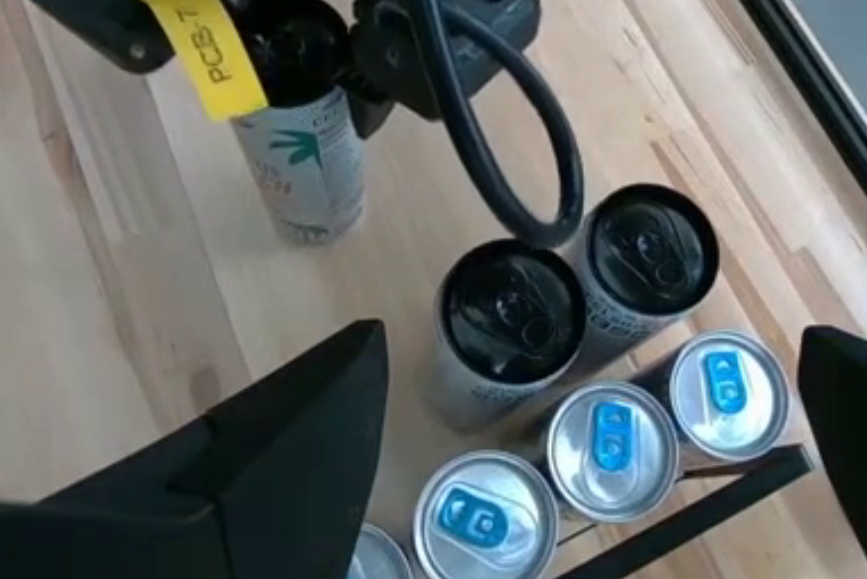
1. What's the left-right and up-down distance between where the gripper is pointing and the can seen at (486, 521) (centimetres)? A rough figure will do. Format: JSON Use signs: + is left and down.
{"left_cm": 3, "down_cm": 14}
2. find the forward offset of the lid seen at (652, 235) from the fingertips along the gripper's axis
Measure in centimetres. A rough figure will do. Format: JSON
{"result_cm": 18}
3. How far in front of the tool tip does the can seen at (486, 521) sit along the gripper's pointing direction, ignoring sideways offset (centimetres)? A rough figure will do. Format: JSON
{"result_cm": 11}
